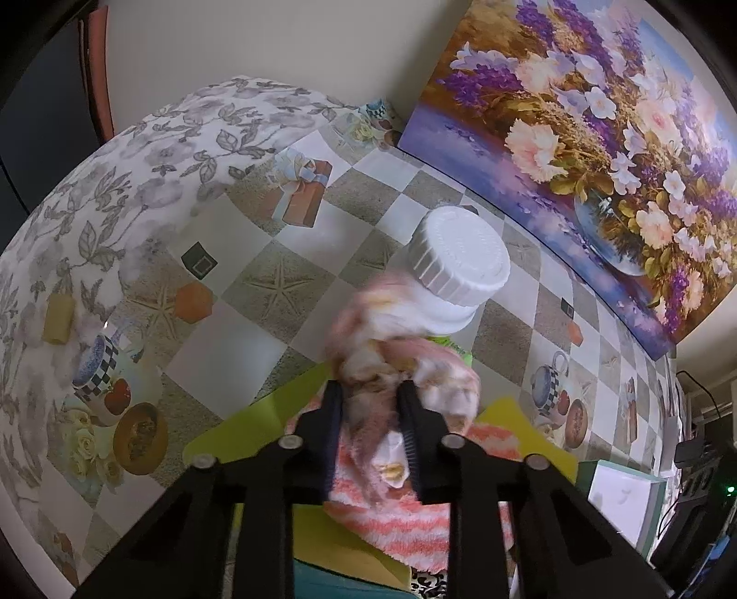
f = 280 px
How far away from the viewer does the yellow-green sponge at [258, 415] sit (centimeters)? Digits only. -> 16.1
Going by depth from the camera, is the spot at [477, 126] the nearer one relative to the coral striped towel at [396, 521]? -> no
What's the camera depth reading for the white-capped bottle at [461, 258] (centimeters)? Digits only. -> 11.8
What distance is the spot at [326, 119] from the camera at (centimeters)? Digits only. -> 31.9
What's the distance from my viewpoint to the spot at [211, 275] (centimeters)? Digits only. -> 18.5
depth of the spot at [594, 284]
Answer in centimeters. Digits only. -> 31.2
am i right that the spot at [353, 549] is further from camera than the spot at [572, 181] -> no
If I'm looking through this camera, how far away is the spot at [306, 550] (centimeters)? Digits only. -> 12.4
